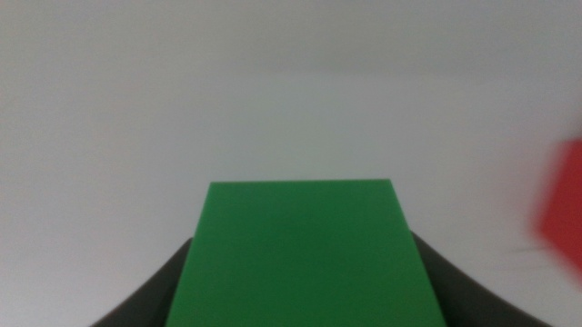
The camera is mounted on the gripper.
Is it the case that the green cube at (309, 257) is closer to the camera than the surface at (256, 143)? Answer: Yes
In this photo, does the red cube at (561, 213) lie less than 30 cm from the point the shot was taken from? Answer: Yes
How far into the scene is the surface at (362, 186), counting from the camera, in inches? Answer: 5.0 in
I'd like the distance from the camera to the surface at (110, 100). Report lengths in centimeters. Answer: 18.3 cm
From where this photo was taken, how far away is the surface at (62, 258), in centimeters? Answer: 20.8 cm
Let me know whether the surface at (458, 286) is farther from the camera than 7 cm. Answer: Yes
